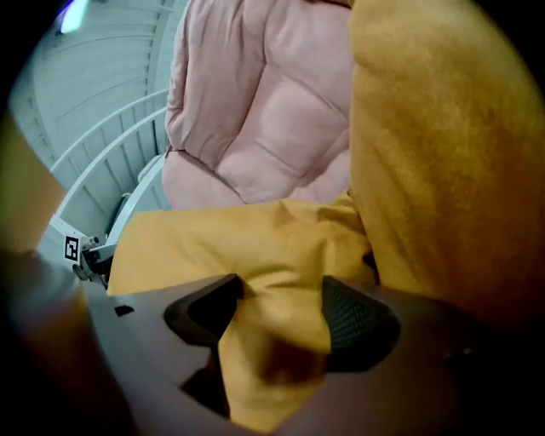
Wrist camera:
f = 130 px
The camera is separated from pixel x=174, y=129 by 218 millimeters.
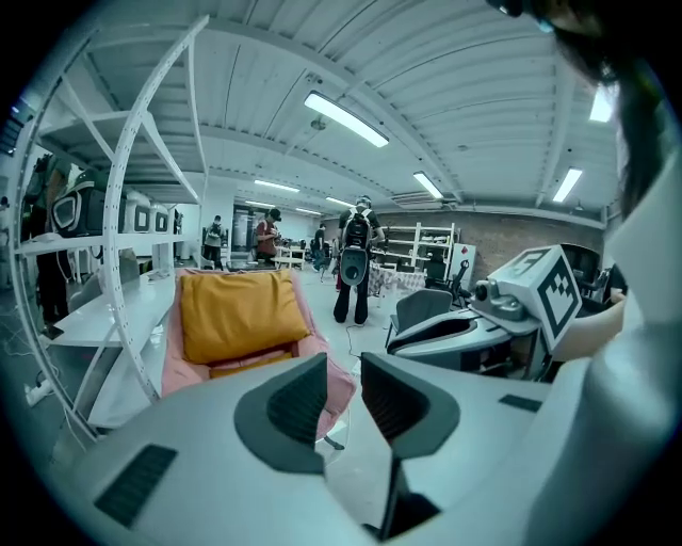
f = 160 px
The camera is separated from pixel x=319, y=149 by 2601 millimeters.
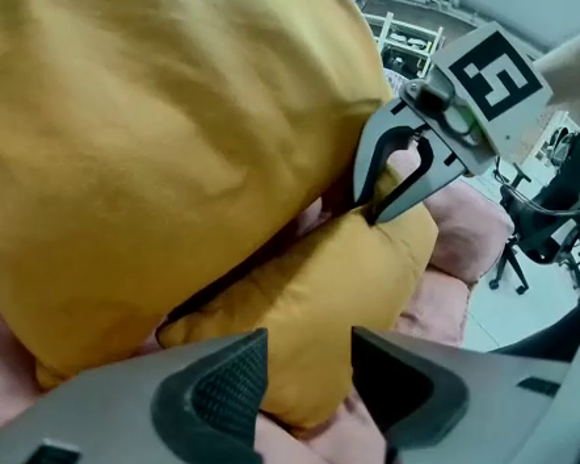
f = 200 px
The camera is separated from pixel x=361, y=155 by 174 millimeters.
